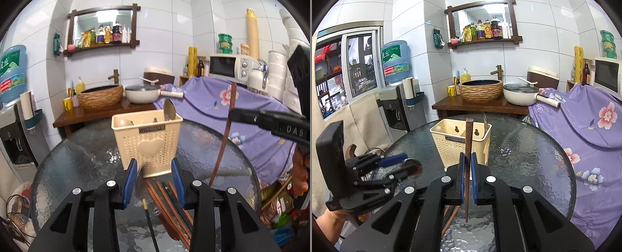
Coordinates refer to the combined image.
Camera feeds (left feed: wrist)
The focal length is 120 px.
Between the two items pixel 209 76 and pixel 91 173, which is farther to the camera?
pixel 209 76

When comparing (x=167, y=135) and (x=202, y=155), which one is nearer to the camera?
(x=167, y=135)

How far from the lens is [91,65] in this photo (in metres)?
0.916

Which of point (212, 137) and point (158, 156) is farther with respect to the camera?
point (212, 137)

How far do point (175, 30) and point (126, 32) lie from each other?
595mm

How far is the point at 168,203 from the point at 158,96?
2.540ft

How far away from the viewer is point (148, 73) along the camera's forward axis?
989mm

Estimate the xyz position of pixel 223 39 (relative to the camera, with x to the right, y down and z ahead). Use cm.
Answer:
(63.5, -84.9, 72.8)

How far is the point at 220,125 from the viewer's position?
717 millimetres

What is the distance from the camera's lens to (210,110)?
0.788 metres

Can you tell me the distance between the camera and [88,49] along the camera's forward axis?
0.803m

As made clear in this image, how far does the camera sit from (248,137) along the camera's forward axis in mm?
551

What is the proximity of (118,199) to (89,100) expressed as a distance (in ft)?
2.686

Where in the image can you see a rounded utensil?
[121, 122]

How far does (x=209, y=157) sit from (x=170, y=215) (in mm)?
240

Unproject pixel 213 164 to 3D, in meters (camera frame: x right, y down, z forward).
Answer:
(0.183, 0.107, 0.332)

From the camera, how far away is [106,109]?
798mm

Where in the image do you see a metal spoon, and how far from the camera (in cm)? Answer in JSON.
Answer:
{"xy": [169, 111], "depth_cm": 27.8}

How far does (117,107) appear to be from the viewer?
2.709 ft
